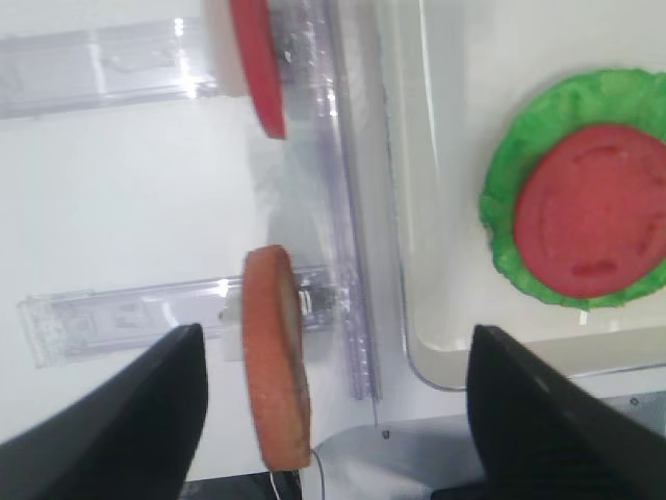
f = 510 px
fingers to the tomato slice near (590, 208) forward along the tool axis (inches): 5.0
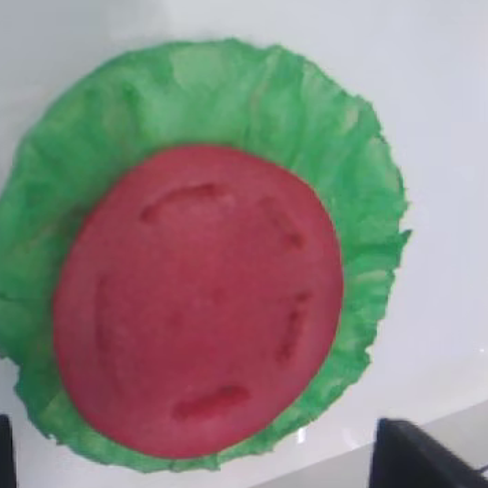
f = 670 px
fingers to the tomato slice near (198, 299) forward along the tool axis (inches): 2.3
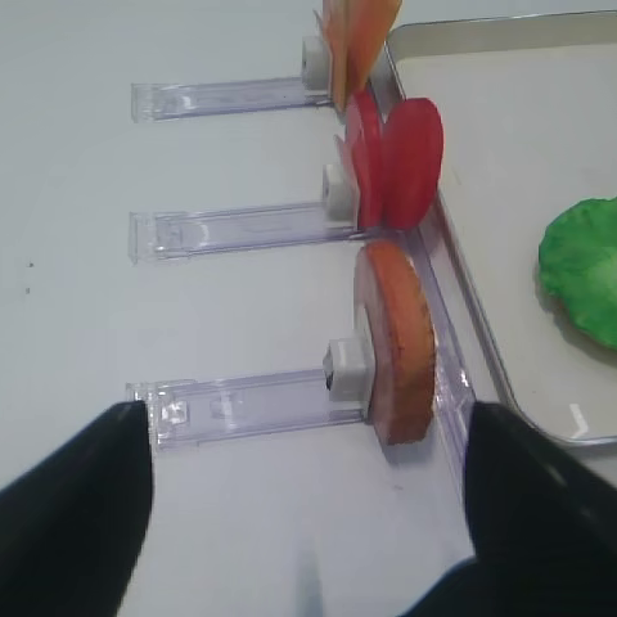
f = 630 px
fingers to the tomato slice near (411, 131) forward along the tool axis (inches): 10.6
